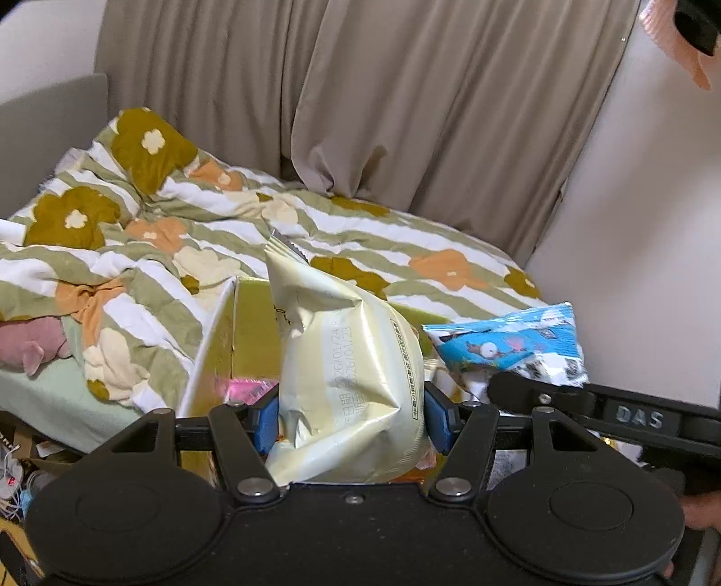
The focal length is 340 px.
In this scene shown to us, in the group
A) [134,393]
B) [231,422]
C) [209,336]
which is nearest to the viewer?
[231,422]

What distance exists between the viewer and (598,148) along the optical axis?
106.1cm

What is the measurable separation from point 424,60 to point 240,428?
4.393 ft

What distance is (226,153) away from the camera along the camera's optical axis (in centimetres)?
124.0

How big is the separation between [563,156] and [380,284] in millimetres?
1140

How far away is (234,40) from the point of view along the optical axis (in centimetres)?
89.0

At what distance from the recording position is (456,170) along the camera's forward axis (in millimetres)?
1325

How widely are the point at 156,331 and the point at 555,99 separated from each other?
1.632m

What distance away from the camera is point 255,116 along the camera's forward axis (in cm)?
112.1

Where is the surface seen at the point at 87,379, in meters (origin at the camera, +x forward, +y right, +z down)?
(0.463, -0.492, 0.122)

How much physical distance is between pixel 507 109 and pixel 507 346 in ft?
4.476

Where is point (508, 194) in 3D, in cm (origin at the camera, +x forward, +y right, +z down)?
(135.9, 71.1, -54.8)

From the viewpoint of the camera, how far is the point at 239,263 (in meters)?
0.757

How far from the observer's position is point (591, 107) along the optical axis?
1.003 m

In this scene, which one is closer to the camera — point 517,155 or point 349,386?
point 349,386

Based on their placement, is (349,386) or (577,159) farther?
(577,159)

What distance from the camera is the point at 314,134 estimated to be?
112.5 centimetres
